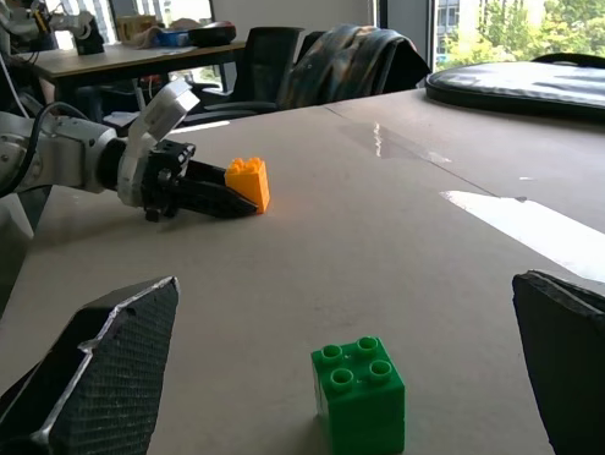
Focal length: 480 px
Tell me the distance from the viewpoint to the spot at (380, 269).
32.7 cm

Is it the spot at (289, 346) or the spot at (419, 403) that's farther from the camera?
the spot at (289, 346)

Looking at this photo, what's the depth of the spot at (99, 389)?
6.7 cm

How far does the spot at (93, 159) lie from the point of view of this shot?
42.1 cm

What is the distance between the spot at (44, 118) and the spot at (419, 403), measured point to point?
38.1 cm

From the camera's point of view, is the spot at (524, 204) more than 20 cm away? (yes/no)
yes

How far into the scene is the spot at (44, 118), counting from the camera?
41.7 cm

